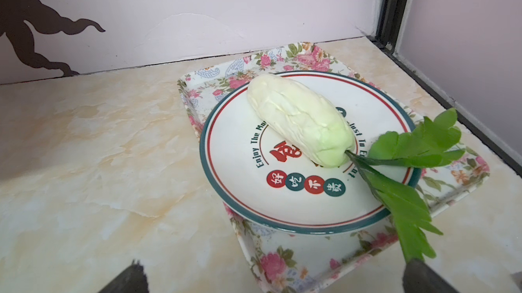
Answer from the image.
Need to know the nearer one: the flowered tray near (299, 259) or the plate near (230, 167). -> flowered tray
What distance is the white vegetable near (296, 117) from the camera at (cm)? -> 24.2
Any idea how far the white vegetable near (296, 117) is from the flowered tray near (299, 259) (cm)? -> 11.1
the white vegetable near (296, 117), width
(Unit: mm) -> 52
